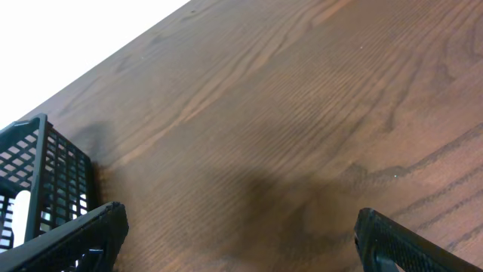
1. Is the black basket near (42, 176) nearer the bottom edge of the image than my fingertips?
no
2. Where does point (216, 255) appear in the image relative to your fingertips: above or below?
below
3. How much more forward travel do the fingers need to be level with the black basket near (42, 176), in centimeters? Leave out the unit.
12.1
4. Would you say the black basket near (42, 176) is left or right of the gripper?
left
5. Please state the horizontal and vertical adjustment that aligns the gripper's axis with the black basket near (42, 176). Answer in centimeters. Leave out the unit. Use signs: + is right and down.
-18.8, 6.1
